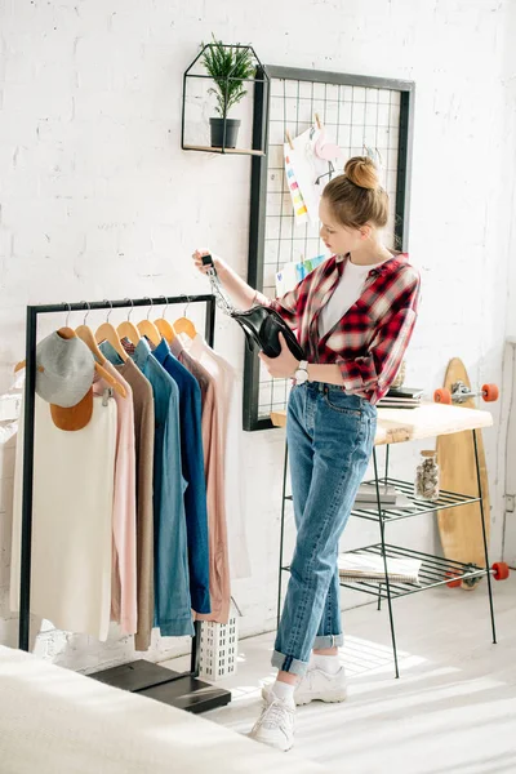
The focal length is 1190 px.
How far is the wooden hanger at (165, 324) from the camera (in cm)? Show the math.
Edge pixels: (163, 297), (171, 342)
True size: about 12.3 cm
Apparent size = sqrt((171 - 163)^2 + (342 - 297)^2) = 46 px
Depth = focal length * true size / apparent size = 1190 * 12.3 / 46 = 318.2 cm
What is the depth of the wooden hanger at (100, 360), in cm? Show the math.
Edge pixels: (85, 303), (128, 393)
True size: about 24.7 cm
Apparent size = sqrt((128 - 85)^2 + (393 - 303)^2) = 100 px
Depth = focal length * true size / apparent size = 1190 * 24.7 / 100 = 293.9 cm
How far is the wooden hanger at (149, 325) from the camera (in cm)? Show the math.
Edge pixels: (146, 300), (155, 347)
True size: about 12.7 cm
Apparent size = sqrt((155 - 146)^2 + (347 - 300)^2) = 48 px
Depth = focal length * true size / apparent size = 1190 * 12.7 / 48 = 314.9 cm
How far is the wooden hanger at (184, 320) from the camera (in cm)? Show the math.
Edge pixels: (189, 298), (194, 338)
True size: about 11.1 cm
Apparent size = sqrt((194 - 189)^2 + (338 - 298)^2) = 40 px
Depth = focal length * true size / apparent size = 1190 * 11.1 / 40 = 330.2 cm
